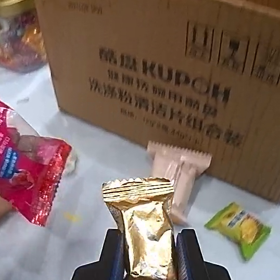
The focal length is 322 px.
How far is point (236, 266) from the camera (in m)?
0.213
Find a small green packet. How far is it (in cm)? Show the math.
Location: (239, 230)
Opposite edges: (229, 240), (251, 213)
Span in the image = √((251 - 229)² + (240 - 213)²) = 35 px
Physical span ≈ 2.5 cm
Depth = focal length × physical span / span in the image = 322 × 2.5 / 35 = 23.0 cm
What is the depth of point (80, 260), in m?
0.218
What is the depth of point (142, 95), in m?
0.239
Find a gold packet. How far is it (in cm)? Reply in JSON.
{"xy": [148, 236], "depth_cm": 11.8}
